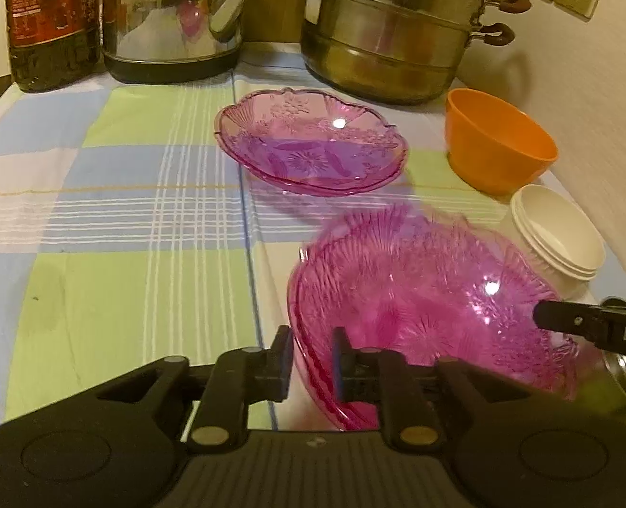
[request] How far is the spot at pixel column 532, row 361 to the spot at pixel column 326, row 144 (millimetres)? Reply in plain English.
[reply] Measured point to point, the spot at pixel column 532, row 361 and the spot at pixel column 326, row 144 are 293 millimeters apart.
[request] The spot at pixel column 432, row 230 to the spot at pixel column 436, row 175, how far (millimetres)? Reply in plain English.
[reply] Measured in 3D, the distance from the spot at pixel column 432, row 230 to the spot at pixel column 436, row 175 is 169 millimeters.
[request] For this image, determine the depth of the spot at pixel column 567, row 154. Measure in millimetres. Reply in plain English.
[reply] The distance from the camera to the spot at pixel column 567, row 154 is 432 millimeters.
[request] The spot at pixel column 471, row 63 is further than the spot at pixel column 532, row 361 by how much (millimetres)? Reply in plain English.
[reply] The additional distance from the camera to the spot at pixel column 471, row 63, beyond the spot at pixel column 532, row 361, is 427 millimeters.
[request] Of the spot at pixel column 432, row 230 and the spot at pixel column 326, row 144, which is a longer way from the camera? Reply in plain English.
[reply] Of the spot at pixel column 432, row 230 and the spot at pixel column 326, row 144, the camera is farther from the spot at pixel column 326, row 144.
